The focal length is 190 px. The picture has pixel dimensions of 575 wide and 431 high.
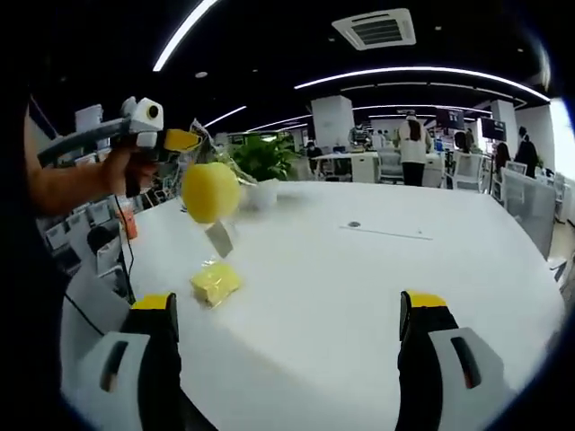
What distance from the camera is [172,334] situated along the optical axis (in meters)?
0.063

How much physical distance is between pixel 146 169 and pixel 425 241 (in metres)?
0.640

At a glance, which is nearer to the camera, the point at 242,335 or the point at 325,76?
the point at 242,335

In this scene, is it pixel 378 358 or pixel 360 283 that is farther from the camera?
pixel 360 283

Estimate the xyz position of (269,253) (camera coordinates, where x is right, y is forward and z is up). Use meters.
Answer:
(-0.050, 0.492, -0.110)

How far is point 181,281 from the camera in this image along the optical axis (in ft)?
1.313

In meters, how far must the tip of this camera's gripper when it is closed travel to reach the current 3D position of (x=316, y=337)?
0.175

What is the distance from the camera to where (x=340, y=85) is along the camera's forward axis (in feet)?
14.237

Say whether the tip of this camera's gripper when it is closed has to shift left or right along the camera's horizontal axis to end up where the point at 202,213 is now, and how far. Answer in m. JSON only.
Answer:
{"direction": "left", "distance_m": 0.112}

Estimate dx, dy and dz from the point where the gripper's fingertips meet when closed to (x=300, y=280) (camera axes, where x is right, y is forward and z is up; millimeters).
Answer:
(13, 245, -86)

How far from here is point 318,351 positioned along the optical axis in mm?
212

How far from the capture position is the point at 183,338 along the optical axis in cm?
23.9

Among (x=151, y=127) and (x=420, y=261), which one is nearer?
(x=151, y=127)

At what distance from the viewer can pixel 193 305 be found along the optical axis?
1.051ft

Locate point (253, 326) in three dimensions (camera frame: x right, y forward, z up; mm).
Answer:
(-59, 271, -192)

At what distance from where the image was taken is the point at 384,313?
0.249m

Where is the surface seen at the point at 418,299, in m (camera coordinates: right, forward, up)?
(0.069, 0.075, -0.046)

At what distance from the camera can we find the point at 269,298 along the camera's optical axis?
33.4 centimetres

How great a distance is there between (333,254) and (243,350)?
303 mm

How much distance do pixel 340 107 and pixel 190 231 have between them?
580.4cm

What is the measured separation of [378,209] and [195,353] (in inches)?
27.76

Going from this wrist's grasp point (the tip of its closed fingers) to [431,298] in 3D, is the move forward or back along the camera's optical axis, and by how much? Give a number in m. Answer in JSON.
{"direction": "back", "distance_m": 0.056}

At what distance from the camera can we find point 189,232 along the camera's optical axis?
0.717 meters

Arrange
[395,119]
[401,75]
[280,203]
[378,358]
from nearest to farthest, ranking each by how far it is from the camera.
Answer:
[378,358], [280,203], [401,75], [395,119]

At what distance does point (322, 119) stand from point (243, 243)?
5863 millimetres

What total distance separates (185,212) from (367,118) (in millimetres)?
6617

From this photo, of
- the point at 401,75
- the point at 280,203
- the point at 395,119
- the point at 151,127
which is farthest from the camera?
the point at 395,119
